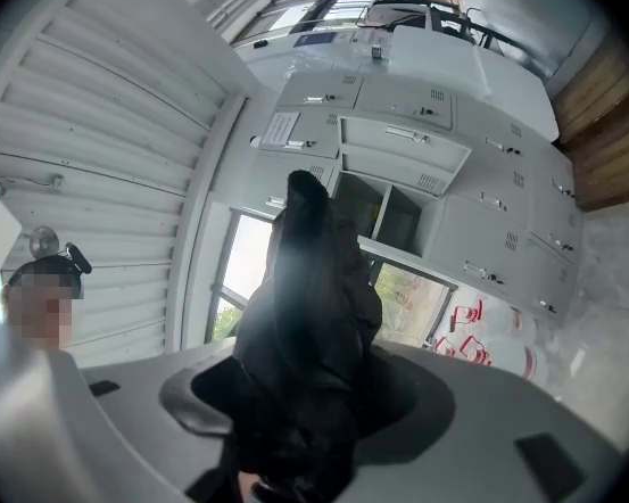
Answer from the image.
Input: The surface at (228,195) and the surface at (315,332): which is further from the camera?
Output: surface at (228,195)
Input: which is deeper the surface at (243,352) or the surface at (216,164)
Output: surface at (216,164)
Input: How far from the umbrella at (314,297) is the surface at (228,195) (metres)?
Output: 1.65
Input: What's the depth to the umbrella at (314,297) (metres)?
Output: 0.08
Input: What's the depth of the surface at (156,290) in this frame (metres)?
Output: 1.39
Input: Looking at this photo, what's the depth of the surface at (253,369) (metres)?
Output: 0.08
